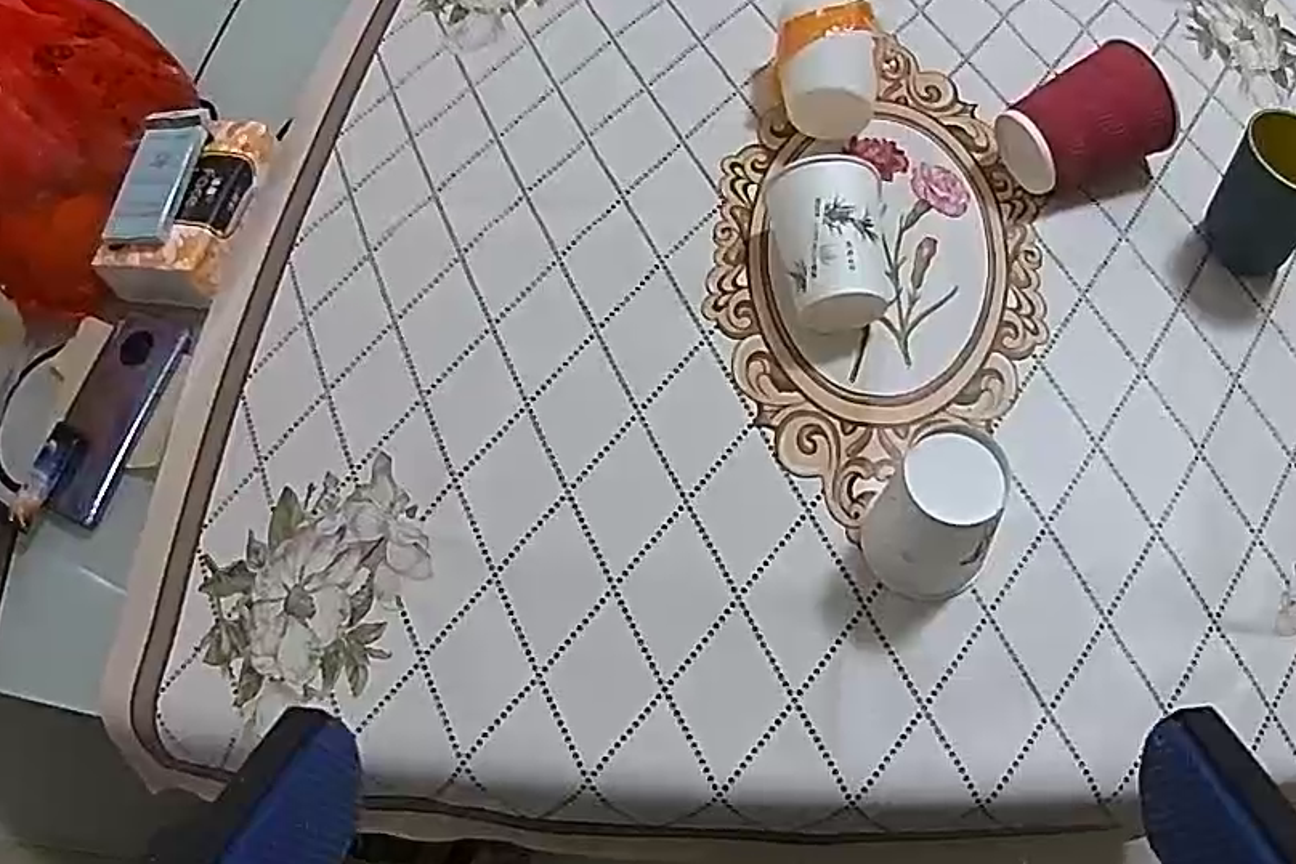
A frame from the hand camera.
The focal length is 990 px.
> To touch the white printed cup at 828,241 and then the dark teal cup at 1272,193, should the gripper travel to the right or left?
right
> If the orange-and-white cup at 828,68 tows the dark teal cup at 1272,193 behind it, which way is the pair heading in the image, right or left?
left
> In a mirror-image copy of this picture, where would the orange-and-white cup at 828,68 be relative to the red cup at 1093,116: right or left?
right
